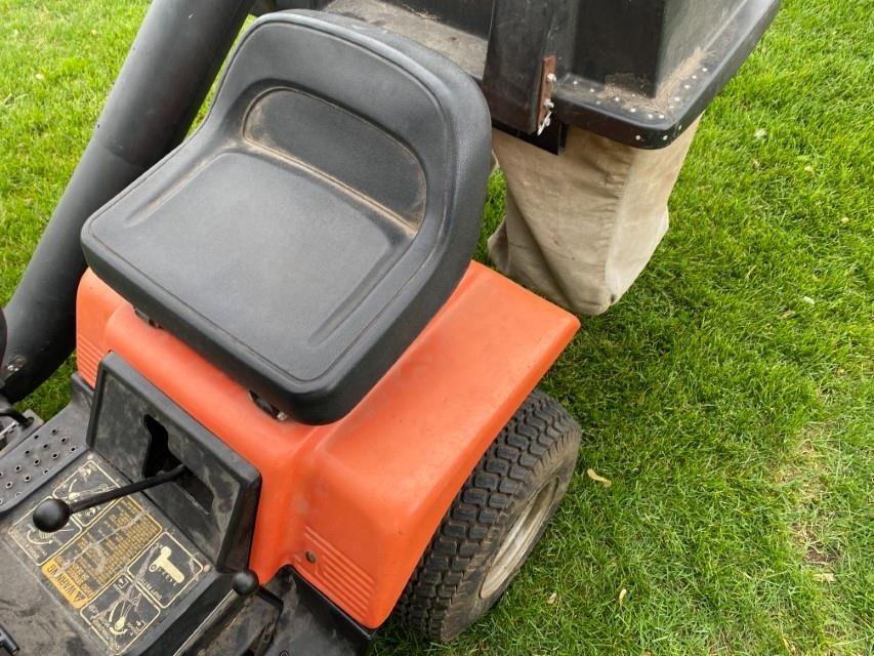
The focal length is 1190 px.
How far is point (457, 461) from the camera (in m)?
1.71
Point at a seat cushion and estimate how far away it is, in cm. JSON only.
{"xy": [306, 212], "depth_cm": 165.5}
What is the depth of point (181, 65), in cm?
192.1
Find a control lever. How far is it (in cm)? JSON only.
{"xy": [64, 509], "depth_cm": 156.2}
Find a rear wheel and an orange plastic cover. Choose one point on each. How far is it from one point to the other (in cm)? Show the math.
Rear wheel: at (494, 521), depth: about 189.3 cm
Orange plastic cover: at (373, 448), depth: about 169.8 cm
Gap across the image: about 22.7 cm
Depth gap = 189.3 - 169.8 = 19.5 cm
Total distance = sqrt(gap across the image^2 + depth gap^2) = sqrt(22.7^2 + 19.5^2) = 29.9 cm
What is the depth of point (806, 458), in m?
2.44
